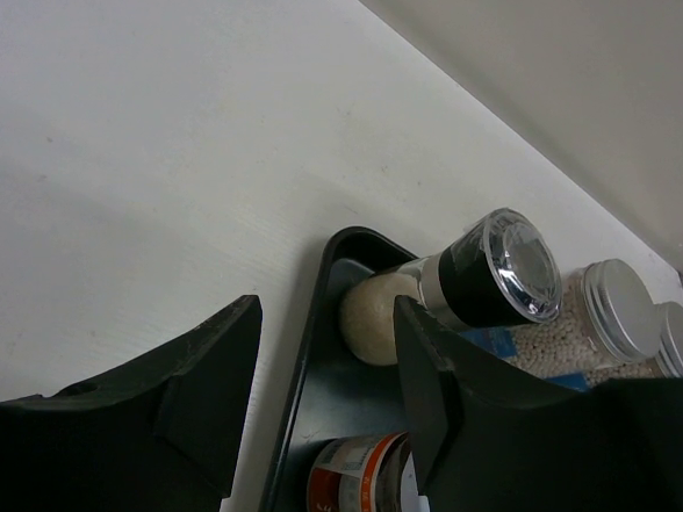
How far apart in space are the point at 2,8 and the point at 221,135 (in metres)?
0.137

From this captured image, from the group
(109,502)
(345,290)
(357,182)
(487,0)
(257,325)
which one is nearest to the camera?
(109,502)

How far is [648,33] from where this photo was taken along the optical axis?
0.496 meters

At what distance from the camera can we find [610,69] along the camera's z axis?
0.536m

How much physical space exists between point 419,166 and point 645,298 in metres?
0.236

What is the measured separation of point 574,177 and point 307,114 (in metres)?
0.494

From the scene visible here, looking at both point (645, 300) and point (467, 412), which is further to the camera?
point (645, 300)

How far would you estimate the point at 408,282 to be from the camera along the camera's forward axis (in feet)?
0.891

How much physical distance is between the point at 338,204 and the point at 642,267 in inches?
23.46

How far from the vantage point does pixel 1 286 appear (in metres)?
0.208

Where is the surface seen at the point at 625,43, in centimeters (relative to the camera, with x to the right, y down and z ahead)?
(32.3, -24.2, 51.0)

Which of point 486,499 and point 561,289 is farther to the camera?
point 561,289

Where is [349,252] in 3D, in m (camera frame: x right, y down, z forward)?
(0.006, -0.003, 0.335)

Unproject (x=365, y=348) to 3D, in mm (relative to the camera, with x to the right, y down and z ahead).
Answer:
(16, 61, 298)

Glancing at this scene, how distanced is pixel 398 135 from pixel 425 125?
52mm

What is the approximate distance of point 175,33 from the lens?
324 millimetres

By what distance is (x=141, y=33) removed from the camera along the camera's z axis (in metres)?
0.305

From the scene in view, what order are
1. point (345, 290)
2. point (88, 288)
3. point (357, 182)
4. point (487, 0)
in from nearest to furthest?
point (88, 288) < point (345, 290) < point (357, 182) < point (487, 0)

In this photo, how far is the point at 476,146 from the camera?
528 mm

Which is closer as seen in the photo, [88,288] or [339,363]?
[88,288]

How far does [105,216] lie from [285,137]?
0.151 metres

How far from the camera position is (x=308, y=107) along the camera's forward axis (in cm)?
37.8

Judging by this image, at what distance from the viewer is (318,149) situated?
36.7 centimetres
